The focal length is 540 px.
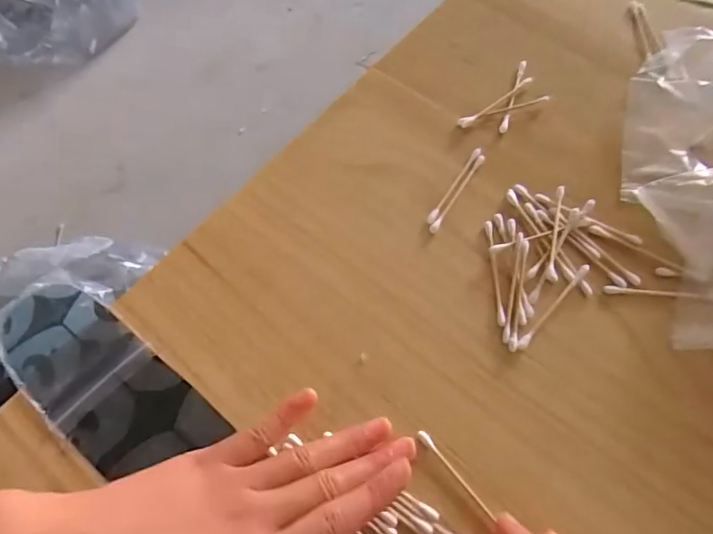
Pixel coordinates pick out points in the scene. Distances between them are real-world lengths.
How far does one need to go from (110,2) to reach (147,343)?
1014mm

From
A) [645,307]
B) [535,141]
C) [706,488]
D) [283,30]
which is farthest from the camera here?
[283,30]

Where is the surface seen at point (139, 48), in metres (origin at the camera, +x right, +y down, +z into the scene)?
(-0.460, -0.464, 1.137)

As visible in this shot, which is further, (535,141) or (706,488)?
(535,141)

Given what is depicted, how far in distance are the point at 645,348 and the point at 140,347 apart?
0.29 meters

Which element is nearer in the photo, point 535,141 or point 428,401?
point 428,401

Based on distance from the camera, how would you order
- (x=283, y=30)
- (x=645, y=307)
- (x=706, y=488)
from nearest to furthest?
(x=706, y=488) → (x=645, y=307) → (x=283, y=30)

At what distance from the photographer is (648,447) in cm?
28.4

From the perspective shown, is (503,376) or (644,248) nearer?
(503,376)

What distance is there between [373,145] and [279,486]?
0.23 meters

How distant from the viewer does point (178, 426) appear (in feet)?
0.96

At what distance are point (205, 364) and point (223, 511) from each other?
0.09 metres

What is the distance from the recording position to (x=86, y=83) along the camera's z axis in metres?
1.14

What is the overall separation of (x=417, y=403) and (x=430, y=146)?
0.18 metres

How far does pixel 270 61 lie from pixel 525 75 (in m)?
0.86

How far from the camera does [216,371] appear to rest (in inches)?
12.14

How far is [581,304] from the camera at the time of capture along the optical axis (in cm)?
32.1

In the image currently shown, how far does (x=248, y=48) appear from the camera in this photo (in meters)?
1.15

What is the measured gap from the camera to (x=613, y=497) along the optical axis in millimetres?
274

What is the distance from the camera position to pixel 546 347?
31.0cm

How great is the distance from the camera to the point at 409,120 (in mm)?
382

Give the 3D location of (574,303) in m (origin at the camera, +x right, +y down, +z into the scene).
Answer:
(0.131, 0.022, 0.321)

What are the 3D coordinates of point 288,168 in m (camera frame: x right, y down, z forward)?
(-0.047, -0.068, 0.369)
